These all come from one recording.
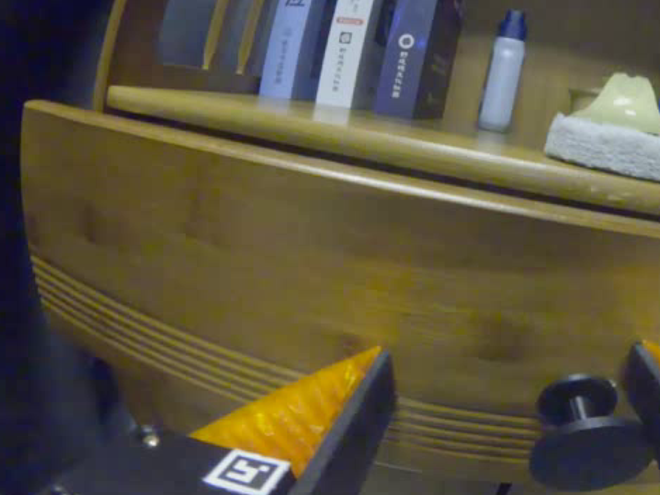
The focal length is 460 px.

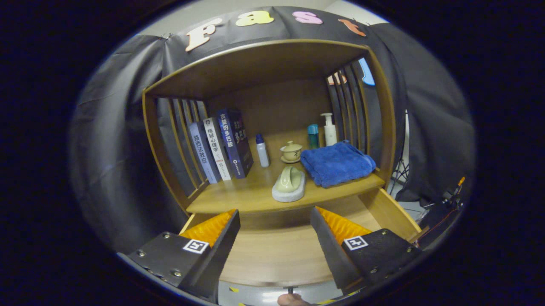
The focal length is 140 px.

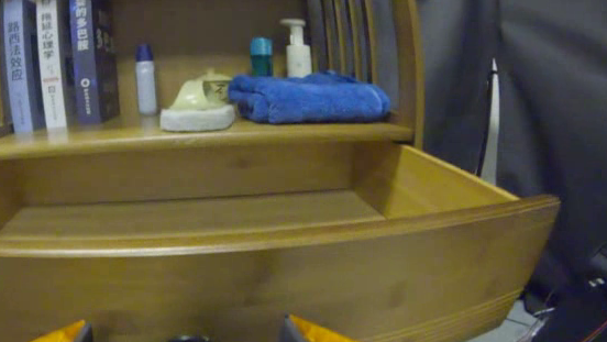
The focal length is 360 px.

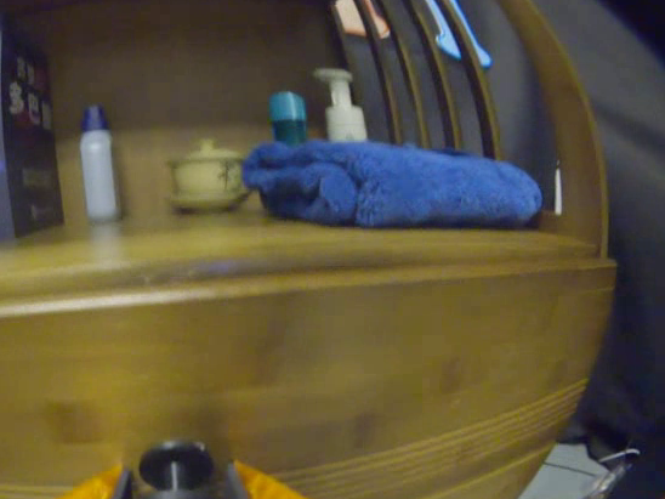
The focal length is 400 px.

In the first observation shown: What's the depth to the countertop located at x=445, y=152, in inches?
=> Seen from the camera, the countertop located at x=445, y=152 lies at a depth of 6.6 inches.
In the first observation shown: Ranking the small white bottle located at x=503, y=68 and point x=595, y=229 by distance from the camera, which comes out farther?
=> Given the small white bottle located at x=503, y=68 and point x=595, y=229, the farther one from the lens is the small white bottle located at x=503, y=68.
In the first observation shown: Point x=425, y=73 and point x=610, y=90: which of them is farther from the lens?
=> Comparing how far point x=425, y=73 and point x=610, y=90 are from the camera, the farther is point x=425, y=73.
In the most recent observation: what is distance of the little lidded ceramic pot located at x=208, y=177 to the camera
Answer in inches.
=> Along the camera's viewing axis, the little lidded ceramic pot located at x=208, y=177 is 14.0 inches out.
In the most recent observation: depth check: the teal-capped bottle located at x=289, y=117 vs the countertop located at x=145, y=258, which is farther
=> Comparing the teal-capped bottle located at x=289, y=117 with the countertop located at x=145, y=258, the object at greater depth is the teal-capped bottle.
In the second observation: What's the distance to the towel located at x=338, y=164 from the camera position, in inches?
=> The picture puts the towel located at x=338, y=164 at a depth of 12.9 inches.
